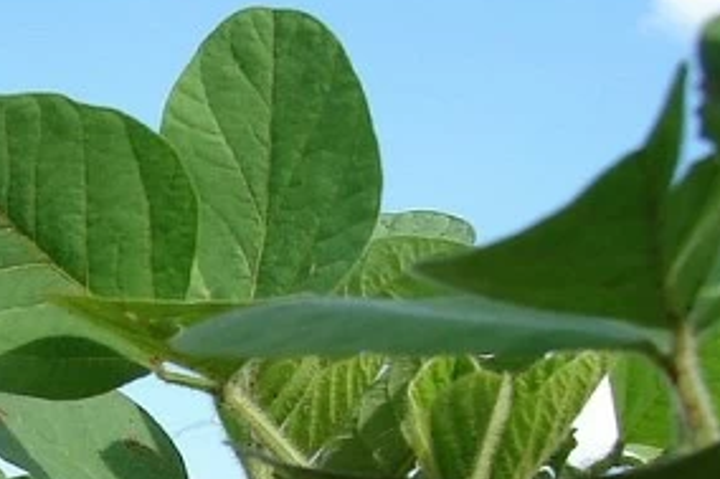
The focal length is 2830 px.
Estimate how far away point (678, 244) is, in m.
0.410
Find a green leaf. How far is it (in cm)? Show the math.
Position in the image: (401, 333)
Edges: (173, 343), (660, 333)
Size in pixels = sqrt((660 - 173)**2 + (343 - 333)**2) = 487 px
Real size ~ 7.1 cm
Distance from the camera = focal length * real size / size in pixels = 2830 * 7.1 / 487 = 41.3 cm
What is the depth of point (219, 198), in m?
0.581
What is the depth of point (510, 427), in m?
0.544
